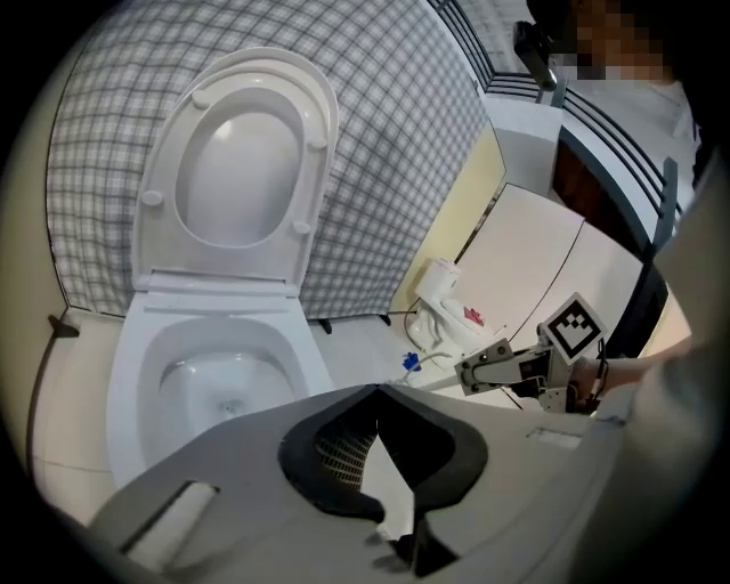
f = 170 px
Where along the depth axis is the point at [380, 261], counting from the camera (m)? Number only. 1.009
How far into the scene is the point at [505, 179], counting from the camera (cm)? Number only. 144.2
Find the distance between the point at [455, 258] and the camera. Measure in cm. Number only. 159.1
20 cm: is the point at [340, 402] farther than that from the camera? No.
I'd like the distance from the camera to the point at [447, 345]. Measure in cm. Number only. 120.0
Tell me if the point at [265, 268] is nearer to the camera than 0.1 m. No.
